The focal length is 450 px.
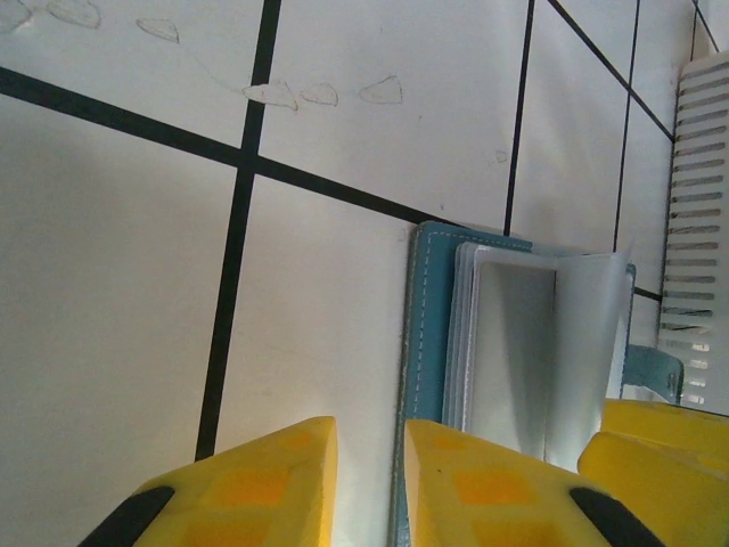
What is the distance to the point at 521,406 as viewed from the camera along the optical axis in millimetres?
148

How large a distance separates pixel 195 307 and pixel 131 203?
2.2 centimetres

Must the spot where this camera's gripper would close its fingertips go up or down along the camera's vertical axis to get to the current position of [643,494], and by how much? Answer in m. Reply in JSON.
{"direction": "down", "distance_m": 0.019}

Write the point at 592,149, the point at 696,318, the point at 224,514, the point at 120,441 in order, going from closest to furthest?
the point at 224,514
the point at 120,441
the point at 592,149
the point at 696,318

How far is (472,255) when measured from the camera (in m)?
0.127

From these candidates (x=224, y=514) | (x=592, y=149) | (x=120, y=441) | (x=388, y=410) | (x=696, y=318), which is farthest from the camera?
(x=696, y=318)

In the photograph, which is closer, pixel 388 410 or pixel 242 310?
pixel 242 310

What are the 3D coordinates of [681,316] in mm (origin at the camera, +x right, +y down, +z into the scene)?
(186, 23, 260)

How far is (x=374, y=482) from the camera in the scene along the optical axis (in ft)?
0.398

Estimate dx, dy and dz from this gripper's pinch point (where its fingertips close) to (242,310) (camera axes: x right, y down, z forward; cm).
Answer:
(-2.7, -2.7, 0.1)

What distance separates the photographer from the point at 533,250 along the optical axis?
0.562 ft

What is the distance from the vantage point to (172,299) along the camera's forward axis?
0.085 meters

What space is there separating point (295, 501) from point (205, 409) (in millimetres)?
37

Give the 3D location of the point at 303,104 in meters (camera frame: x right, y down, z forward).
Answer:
(-0.013, -0.039, 0.102)

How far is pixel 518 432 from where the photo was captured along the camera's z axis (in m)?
0.149

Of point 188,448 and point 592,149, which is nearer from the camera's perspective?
point 188,448

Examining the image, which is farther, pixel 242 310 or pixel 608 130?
pixel 608 130

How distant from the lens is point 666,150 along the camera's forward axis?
10.68 inches

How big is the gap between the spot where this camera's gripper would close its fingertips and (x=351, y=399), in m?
0.022

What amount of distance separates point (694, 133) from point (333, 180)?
0.888ft

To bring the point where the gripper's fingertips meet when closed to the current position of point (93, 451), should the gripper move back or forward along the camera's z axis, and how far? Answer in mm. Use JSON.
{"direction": "back", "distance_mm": 17}

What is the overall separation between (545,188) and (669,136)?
16.1 cm

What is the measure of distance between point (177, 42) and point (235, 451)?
0.075 metres

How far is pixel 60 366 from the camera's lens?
0.074m

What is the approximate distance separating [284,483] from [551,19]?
0.620 feet

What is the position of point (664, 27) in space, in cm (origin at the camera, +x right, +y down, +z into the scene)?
(17.7, -14.5, 26.1)

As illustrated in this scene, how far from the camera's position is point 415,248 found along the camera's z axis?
12.5 cm
